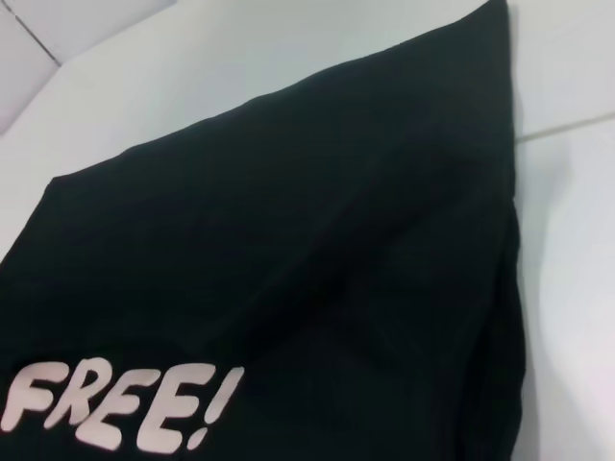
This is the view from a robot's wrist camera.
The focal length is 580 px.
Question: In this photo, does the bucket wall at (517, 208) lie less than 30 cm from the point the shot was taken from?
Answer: I'd need a view that shows the bucket wall, and this one doesn't.

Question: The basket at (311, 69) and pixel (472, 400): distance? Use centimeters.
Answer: I can't tell, because I don't see any basket.

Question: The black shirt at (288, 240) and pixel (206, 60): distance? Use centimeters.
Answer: It comes to 43.7 cm.

